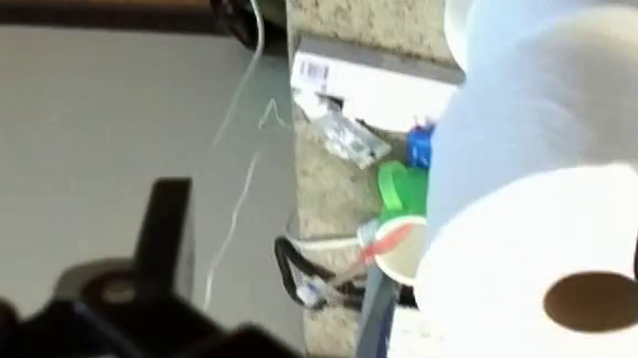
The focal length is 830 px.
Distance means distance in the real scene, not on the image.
> What's the straight distance from pixel (129, 199) over to pixel (44, 74)?
0.44 m
> Estimate the distance from the camera to pixel (100, 341).
0.11 m
> Any idea how far pixel (240, 98) is from pixel (106, 59)?
0.33 m
> Could you estimate how far pixel (216, 38) is from the camera?
1.54 m
> What's the as-the-crow-flies distance from pixel (100, 341) to pixel (216, 38)?
1.47 m
> Determine whether pixel (44, 74) is positioned at a distance of less than 4 m from the camera. (Y/N)
Y
> Distance of pixel (213, 24) from the lens?
1.59 m
